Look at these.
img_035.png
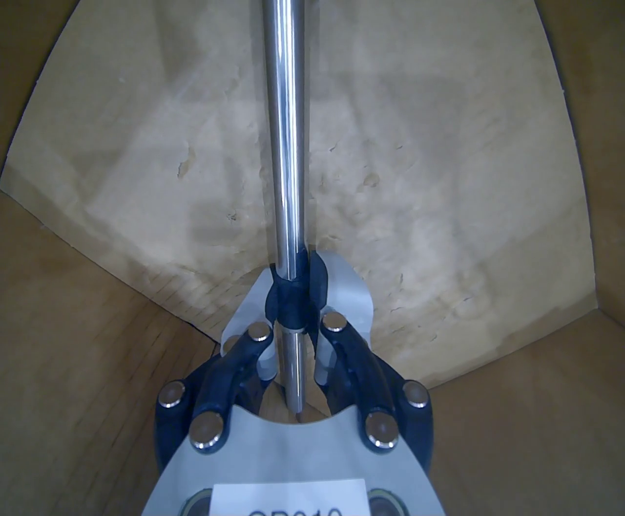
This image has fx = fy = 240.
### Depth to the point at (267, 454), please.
Looking through the camera, the point at (267, 454) is about 0.061 m away.

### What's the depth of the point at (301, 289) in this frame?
Seen from the camera, the point at (301, 289) lies at a depth of 0.133 m.

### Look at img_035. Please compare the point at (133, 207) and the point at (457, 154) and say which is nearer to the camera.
Of the point at (457, 154) and the point at (133, 207), the one nearer the lens is the point at (457, 154).

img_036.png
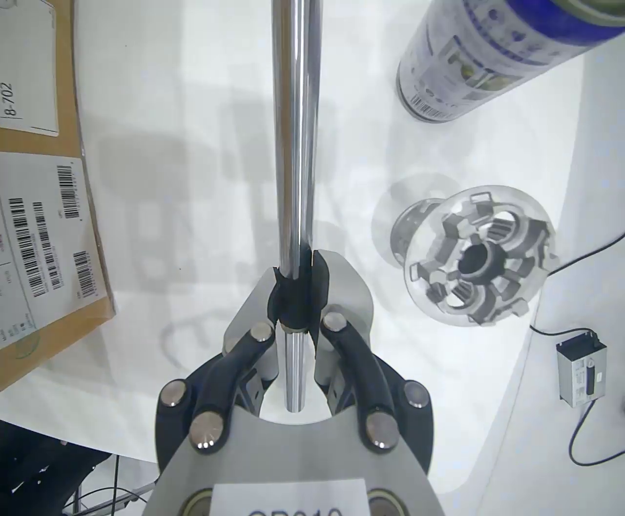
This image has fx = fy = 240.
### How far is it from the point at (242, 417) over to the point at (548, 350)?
The distance from the point at (242, 417) to the point at (548, 350) is 1.129 m.

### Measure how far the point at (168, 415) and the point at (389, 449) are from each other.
The real-world distance between the point at (168, 415) and the point at (389, 449) is approximately 0.063 m.

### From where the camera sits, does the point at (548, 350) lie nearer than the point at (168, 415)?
Nope.

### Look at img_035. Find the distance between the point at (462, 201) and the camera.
The range from the camera to the point at (462, 201) is 0.124 m.

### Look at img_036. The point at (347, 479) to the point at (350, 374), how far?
Measured in 3D, the distance from the point at (347, 479) to the point at (350, 374) is 0.027 m.

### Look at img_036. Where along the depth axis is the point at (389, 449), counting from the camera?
The point at (389, 449) has a depth from the camera of 0.061 m.

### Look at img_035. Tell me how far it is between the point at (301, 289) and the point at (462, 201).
The straight-line distance between the point at (301, 289) and the point at (462, 201) is 0.102 m.

